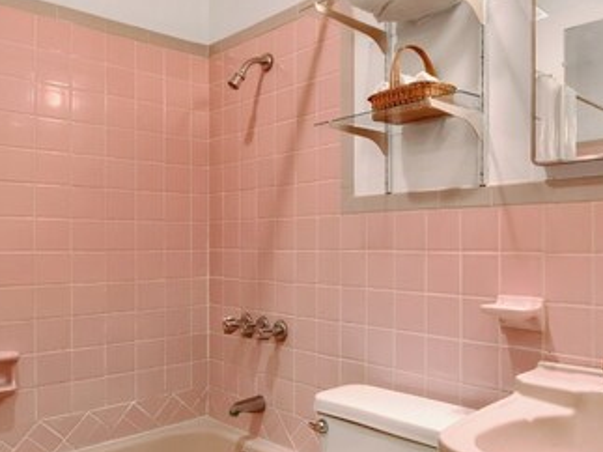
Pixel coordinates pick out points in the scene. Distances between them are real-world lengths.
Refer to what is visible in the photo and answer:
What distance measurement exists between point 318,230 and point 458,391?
685 mm

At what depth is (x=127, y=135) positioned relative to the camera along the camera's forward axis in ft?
6.96

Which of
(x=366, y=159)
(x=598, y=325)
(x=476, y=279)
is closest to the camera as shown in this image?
(x=598, y=325)

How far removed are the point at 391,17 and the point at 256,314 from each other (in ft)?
3.66

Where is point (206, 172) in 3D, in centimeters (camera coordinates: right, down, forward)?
(-38, -22, 232)

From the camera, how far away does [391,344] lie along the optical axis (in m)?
1.55

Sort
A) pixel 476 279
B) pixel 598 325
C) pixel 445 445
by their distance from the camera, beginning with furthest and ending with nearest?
pixel 476 279, pixel 598 325, pixel 445 445

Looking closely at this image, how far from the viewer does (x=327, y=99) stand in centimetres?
178

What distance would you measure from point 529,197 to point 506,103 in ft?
0.79

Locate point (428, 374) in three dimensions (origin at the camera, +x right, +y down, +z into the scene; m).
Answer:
(0.35, 0.40, 1.44)

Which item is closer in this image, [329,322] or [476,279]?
[476,279]

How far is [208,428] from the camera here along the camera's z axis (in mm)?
2167

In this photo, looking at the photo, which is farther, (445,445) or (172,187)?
(172,187)

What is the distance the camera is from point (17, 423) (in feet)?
6.13

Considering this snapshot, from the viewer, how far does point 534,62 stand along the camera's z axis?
48.3 inches

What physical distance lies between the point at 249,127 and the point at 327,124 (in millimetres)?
575

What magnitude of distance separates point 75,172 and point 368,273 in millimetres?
1096

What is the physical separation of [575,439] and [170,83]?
1.87 meters

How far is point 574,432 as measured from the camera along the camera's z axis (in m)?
1.04

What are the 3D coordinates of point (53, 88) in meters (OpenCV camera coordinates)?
(-0.82, -0.46, 1.97)

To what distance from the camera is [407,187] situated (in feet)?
5.03

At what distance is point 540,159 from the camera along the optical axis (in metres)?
1.21

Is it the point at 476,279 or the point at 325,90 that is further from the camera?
the point at 325,90
